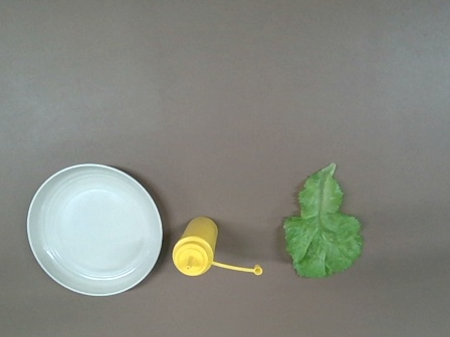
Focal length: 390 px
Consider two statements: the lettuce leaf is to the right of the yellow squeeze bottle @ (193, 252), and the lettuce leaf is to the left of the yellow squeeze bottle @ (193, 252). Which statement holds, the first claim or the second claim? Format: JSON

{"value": "the first claim"}

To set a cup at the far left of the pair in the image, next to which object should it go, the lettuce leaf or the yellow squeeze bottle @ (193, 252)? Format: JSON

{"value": "the yellow squeeze bottle"}

